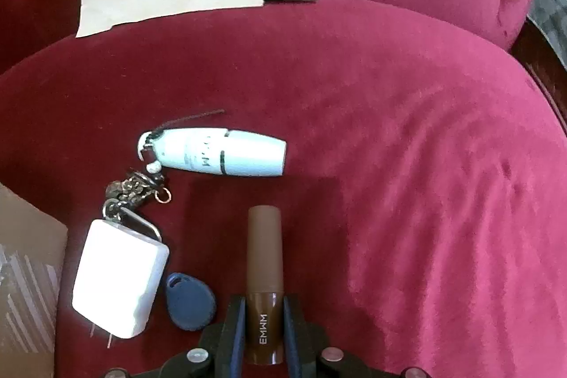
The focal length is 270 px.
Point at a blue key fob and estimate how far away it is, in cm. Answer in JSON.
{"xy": [191, 301], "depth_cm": 13.5}
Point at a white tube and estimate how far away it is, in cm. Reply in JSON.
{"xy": [224, 152], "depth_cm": 13.8}
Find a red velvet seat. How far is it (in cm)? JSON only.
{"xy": [425, 212], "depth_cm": 15.1}
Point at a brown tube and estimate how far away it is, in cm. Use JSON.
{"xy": [264, 279], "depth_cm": 11.3}
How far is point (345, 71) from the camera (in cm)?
18.5
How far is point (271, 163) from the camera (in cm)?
14.0
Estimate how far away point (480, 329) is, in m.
0.130
